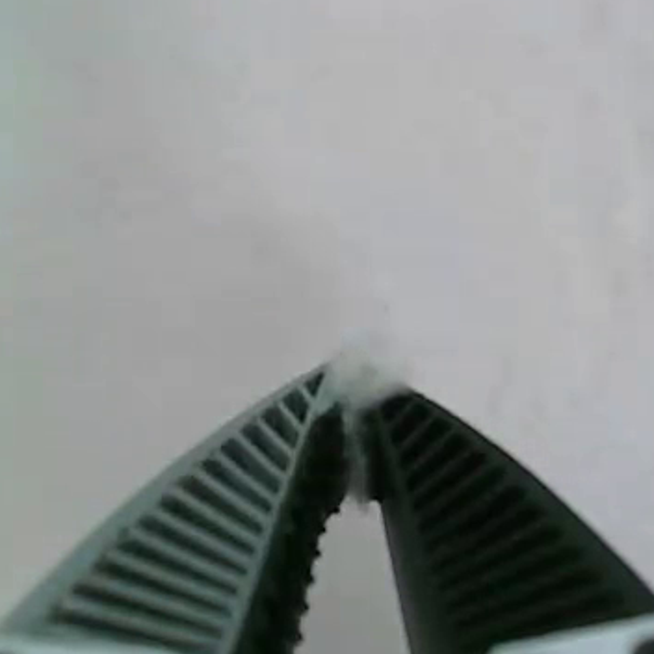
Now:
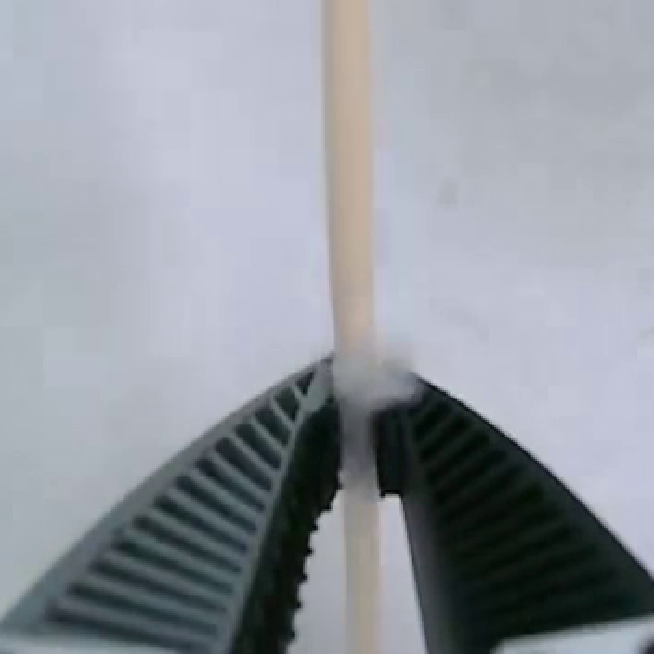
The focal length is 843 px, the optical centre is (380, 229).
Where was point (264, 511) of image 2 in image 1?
on the gripper
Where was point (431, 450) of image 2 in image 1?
on the gripper
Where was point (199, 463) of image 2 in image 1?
on the gripper
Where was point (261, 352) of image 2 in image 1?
[613, 73]
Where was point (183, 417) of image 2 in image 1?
[453, 163]
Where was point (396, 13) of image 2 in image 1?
out of view
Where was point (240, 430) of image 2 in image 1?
on the gripper
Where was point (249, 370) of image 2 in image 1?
[584, 103]
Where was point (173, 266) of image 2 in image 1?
out of view
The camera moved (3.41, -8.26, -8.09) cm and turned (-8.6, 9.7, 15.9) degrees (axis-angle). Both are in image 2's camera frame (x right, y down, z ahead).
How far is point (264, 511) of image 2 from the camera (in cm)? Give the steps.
In image 1: it moves with the camera, so can't triangulate
Estimated depth ≈ 10.0 cm
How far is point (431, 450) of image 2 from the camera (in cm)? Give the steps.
In image 1: it moves with the camera, so can't triangulate
Estimated depth ≈ 11.4 cm
